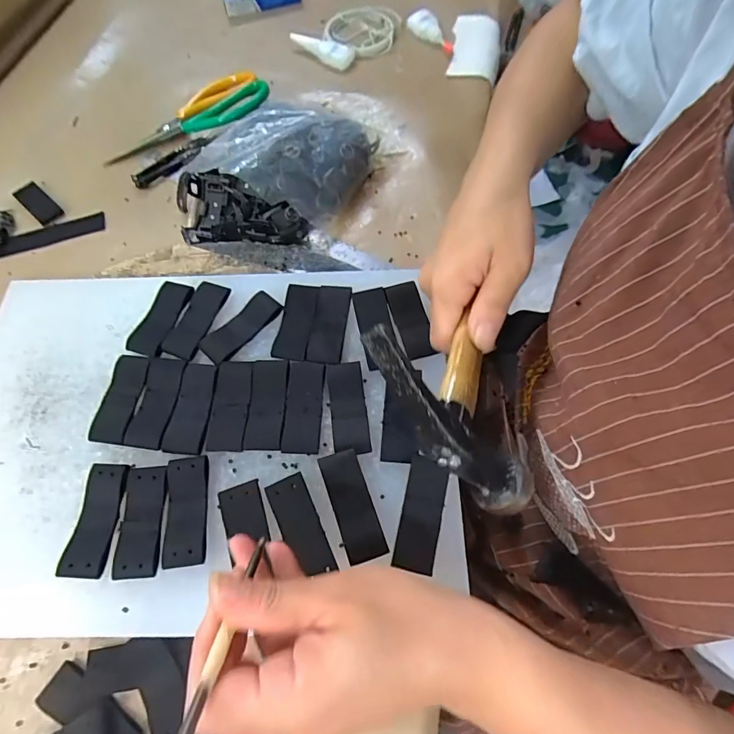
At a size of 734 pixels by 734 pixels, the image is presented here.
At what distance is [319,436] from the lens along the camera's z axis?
290mm

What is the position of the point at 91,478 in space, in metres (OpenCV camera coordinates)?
(-0.182, 0.074, 0.284)

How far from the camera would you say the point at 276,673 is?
16.4 cm

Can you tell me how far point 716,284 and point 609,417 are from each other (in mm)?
72

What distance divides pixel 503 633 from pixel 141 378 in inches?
11.00

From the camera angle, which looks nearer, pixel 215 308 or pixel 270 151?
pixel 215 308

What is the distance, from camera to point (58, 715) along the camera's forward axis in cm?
26.2

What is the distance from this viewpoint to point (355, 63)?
0.548 metres

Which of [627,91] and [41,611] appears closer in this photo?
[41,611]

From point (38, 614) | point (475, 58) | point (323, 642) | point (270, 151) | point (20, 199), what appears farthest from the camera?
point (475, 58)

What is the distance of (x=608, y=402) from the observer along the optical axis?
212 millimetres

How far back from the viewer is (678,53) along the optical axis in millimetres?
242

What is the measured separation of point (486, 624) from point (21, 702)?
0.979ft

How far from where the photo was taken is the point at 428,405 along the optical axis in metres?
0.214

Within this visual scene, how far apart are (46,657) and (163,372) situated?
0.197 meters

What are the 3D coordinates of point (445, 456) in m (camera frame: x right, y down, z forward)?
(0.041, 0.047, 0.227)

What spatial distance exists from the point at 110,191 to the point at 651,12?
49.3 centimetres

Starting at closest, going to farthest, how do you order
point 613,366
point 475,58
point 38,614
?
point 613,366, point 38,614, point 475,58

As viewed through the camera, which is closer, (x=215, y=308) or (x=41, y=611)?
(x=41, y=611)

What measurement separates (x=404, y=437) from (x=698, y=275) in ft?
0.579

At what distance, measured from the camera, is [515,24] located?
545 mm

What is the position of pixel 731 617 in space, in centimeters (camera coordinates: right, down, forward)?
(14.5, 10.0, 17.2)

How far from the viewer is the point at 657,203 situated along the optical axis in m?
0.215
